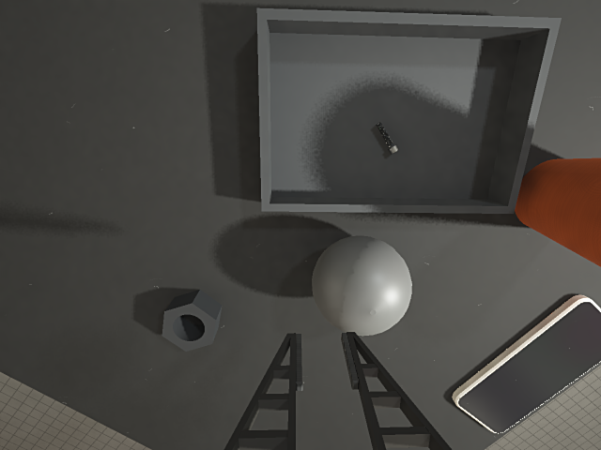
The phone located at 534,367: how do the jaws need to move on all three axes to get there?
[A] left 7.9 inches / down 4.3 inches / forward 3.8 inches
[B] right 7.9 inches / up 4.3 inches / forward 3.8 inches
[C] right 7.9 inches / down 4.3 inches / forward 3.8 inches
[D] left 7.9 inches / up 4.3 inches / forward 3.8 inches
[C]
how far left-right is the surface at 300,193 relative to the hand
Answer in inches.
Left 0.3 inches
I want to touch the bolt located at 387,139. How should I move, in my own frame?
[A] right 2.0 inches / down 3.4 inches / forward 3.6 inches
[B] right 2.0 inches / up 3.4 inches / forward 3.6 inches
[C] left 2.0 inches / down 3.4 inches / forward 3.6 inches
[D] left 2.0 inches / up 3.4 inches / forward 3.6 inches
[B]
